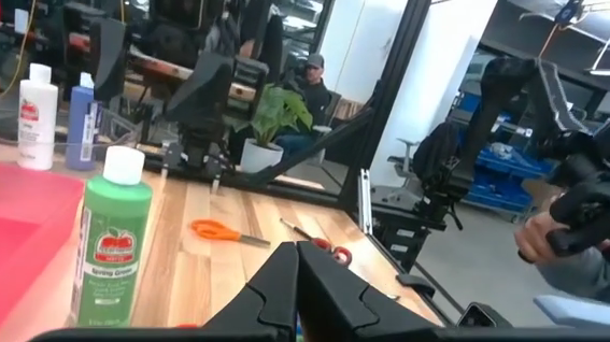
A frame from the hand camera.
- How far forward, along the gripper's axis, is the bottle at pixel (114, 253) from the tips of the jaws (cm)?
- 14.0cm
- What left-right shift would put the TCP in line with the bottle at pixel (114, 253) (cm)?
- left by 12.8cm
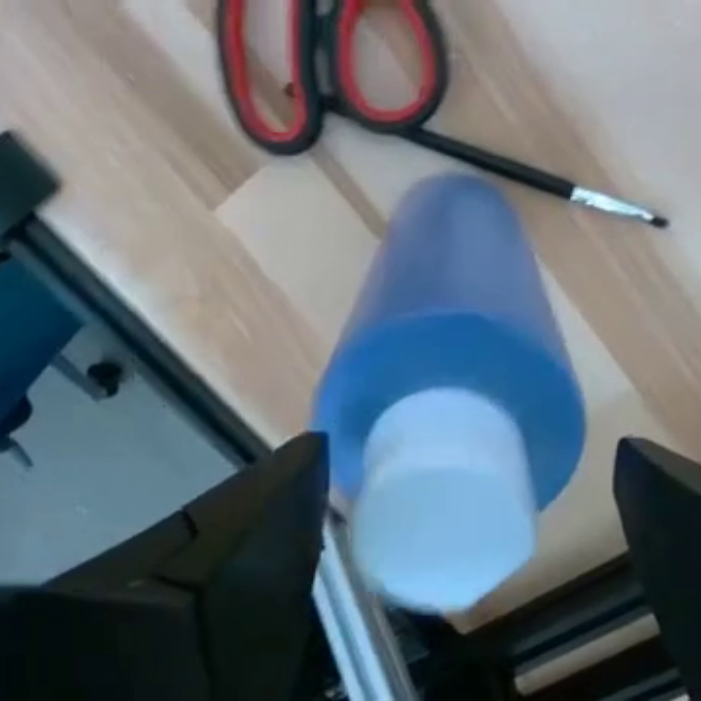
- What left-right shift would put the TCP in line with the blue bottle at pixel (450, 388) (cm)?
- left by 0.5cm
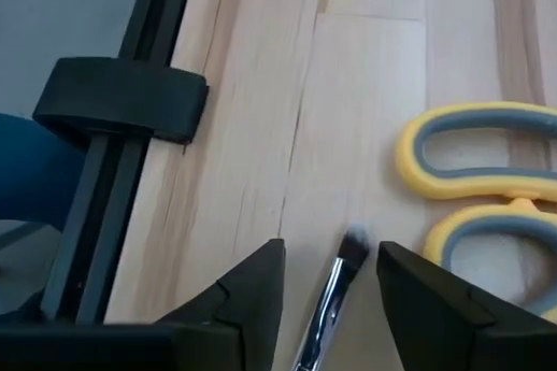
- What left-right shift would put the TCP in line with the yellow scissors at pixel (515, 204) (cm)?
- right by 5.2cm
